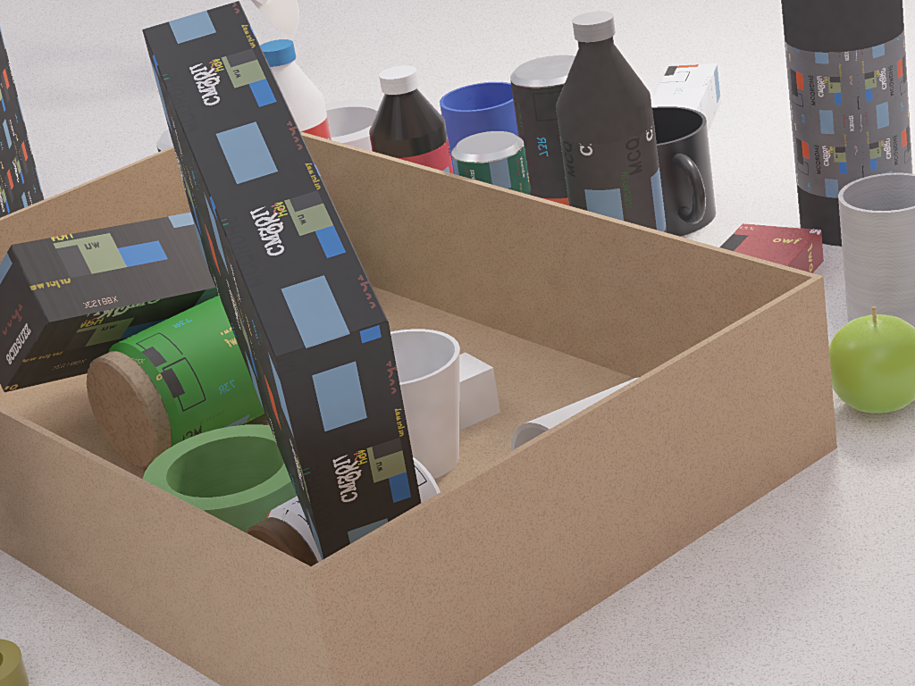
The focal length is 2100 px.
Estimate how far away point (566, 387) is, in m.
1.447
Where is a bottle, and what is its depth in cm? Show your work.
Pixel: (608, 130)
Opposite edges: (559, 130), (652, 119)
Size in the image = √((652 - 559)² + (130 - 119)²) = 94 px
Actual size ≈ 6.8 cm
Distance from the camera = focal length · actual size / size in the image = 2100 · 6.8 / 94 = 151.9 cm
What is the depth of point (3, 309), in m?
1.420
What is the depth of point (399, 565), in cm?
109.3
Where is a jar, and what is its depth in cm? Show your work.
Pixel: (172, 384)
Opposite edges: (145, 330), (192, 436)
Size in the image = √((192 - 145)² + (436 - 330)²) = 116 px
Actual size ≈ 7.9 cm
Distance from the camera = focal length · actual size / size in the image = 2100 · 7.9 / 116 = 143.0 cm
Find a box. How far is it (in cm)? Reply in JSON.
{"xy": [286, 278], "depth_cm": 108.0}
